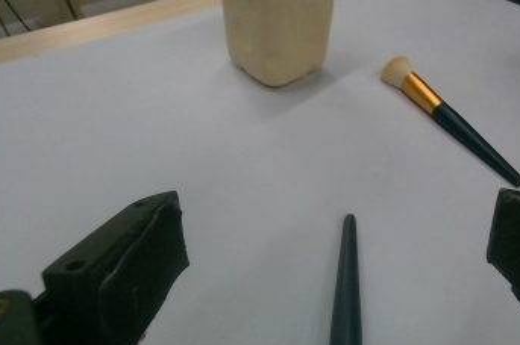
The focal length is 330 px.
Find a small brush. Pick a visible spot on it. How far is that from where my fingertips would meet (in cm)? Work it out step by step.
Where the fingertips would meet: pixel (333, 200), depth ≈ 11.2 cm
Small brush: pixel (400, 77), depth ≈ 32.8 cm
Forward = object depth − fingertip depth = 32.8 − 11.2 = 21.6 cm
Right of the fingertips ≈ 8.8 cm
Down from the fingertips ≈ -11.1 cm
Total distance = √(forward² + right² + down²) = √(21.6² + 8.8² + (-11.1)²) = 25.8 cm
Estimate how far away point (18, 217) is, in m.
0.211
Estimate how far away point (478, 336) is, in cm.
18.9
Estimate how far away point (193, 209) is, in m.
0.227
